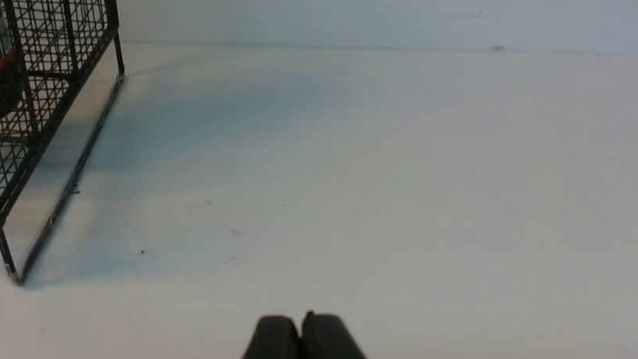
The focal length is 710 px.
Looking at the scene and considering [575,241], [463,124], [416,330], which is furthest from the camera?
[463,124]

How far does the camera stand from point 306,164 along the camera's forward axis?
1.472 ft

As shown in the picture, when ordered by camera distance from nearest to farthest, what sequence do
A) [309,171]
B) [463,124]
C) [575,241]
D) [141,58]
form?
[575,241] → [309,171] → [463,124] → [141,58]

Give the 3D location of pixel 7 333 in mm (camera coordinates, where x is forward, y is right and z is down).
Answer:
(323, -144, 71)

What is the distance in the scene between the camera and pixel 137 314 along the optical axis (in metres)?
0.336

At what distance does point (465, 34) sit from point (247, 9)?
0.576ft

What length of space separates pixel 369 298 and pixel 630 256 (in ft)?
0.471

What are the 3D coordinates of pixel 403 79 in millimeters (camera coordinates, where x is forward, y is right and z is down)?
(548, 64, -76)

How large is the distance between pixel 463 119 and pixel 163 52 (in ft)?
0.815

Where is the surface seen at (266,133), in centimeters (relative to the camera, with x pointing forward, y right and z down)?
(47.8, -3.5, -3.1)

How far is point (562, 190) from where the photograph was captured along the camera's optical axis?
17.11 inches

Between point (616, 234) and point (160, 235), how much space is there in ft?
0.817

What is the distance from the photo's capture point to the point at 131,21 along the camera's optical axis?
57.8 cm

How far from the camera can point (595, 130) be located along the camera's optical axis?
19.39 inches

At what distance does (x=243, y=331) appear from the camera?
0.330 m

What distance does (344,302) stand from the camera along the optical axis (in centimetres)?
34.9

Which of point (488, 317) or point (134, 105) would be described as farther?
point (134, 105)

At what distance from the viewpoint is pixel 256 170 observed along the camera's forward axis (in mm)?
442

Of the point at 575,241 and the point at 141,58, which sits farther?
the point at 141,58

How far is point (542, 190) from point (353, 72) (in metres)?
0.185

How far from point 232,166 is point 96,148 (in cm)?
9.3

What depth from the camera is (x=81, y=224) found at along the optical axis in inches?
15.41

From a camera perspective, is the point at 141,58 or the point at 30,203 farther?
the point at 141,58
